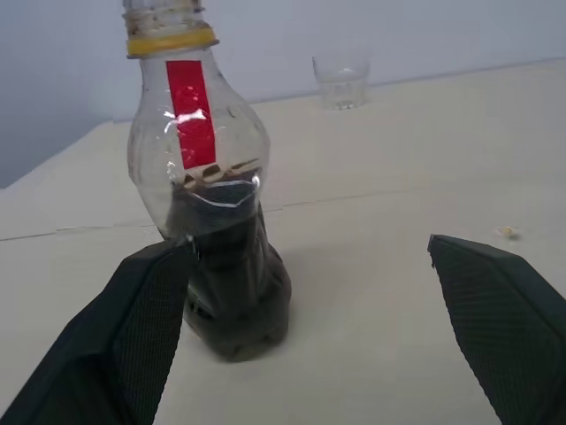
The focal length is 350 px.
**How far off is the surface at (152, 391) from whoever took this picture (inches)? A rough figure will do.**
3in.

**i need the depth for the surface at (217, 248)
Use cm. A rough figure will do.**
13cm.

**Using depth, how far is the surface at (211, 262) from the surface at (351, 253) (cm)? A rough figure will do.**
12cm.

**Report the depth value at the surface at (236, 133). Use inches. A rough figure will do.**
5in.

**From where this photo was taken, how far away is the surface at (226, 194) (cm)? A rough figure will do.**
13cm.

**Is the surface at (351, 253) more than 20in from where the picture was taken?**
No.

